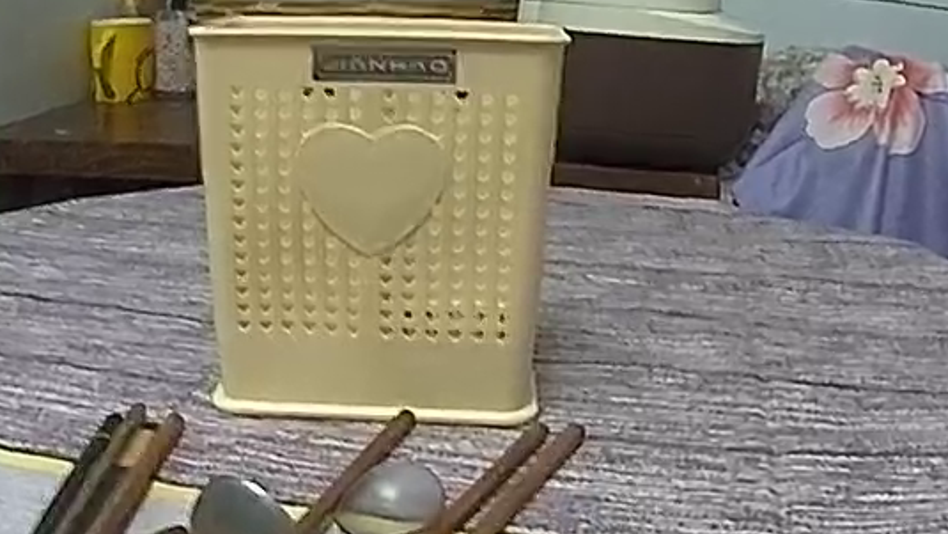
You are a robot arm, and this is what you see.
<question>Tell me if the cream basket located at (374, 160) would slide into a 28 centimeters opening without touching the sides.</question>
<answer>Yep.</answer>
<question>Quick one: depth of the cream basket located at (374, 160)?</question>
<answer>40 centimeters.</answer>
